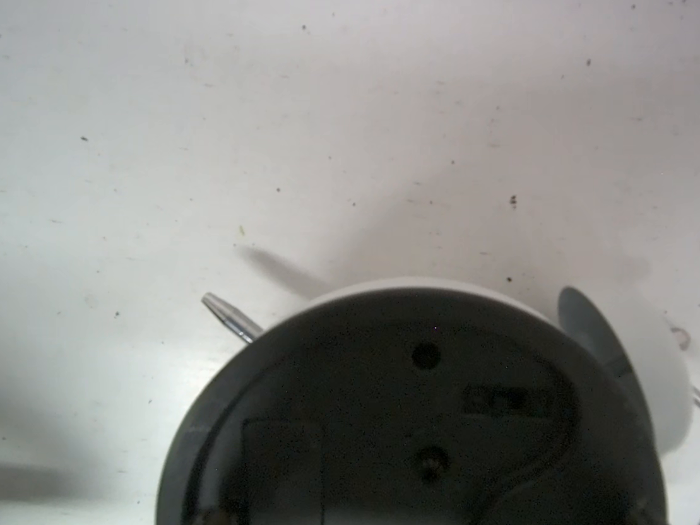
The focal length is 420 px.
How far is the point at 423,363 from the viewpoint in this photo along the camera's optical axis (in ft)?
0.271

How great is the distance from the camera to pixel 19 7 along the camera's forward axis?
131 mm

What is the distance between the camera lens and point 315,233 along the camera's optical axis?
132 mm

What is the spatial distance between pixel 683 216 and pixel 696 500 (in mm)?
99

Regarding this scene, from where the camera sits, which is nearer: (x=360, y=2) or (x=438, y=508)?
(x=438, y=508)

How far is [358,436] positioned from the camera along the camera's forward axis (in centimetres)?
8.5

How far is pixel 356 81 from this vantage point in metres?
0.123

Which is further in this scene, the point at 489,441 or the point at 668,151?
the point at 668,151

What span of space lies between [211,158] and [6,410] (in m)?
0.105

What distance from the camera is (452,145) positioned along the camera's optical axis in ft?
0.404

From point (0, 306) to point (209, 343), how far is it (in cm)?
6.3

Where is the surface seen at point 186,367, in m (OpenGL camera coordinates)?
(-0.051, -0.032, -0.145)

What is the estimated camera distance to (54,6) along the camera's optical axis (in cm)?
13.0

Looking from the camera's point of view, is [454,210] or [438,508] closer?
[438,508]

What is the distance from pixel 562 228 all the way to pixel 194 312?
0.385 ft

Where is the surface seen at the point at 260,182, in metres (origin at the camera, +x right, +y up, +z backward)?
(-0.025, 0.021, -0.131)

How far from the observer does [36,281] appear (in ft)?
0.474

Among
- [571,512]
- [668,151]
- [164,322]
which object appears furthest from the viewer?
[164,322]

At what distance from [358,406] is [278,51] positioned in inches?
3.65

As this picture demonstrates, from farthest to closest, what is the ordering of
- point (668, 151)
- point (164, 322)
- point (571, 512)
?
point (164, 322) > point (668, 151) > point (571, 512)

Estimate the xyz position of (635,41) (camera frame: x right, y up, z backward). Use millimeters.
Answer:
(81, 58, -113)

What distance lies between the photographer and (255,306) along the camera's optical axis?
13.8 centimetres

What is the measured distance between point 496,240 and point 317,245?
5.5cm
